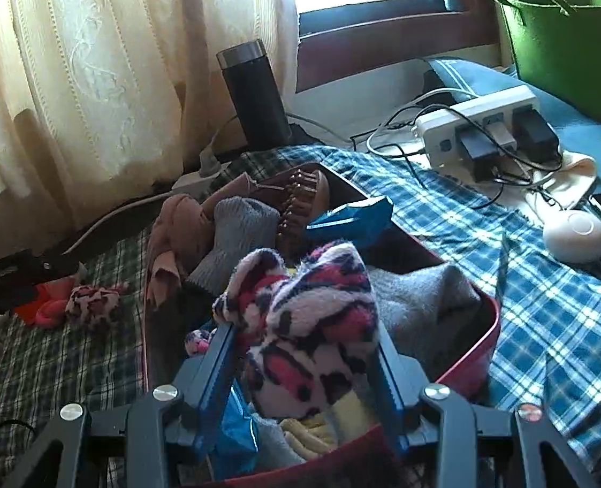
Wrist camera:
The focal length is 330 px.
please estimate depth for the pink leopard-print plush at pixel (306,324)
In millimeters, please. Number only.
92
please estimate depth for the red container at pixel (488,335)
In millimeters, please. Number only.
121
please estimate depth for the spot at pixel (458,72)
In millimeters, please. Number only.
551
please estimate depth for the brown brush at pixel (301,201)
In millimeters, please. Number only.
257
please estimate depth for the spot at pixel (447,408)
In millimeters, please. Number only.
68
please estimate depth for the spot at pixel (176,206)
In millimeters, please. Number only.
242
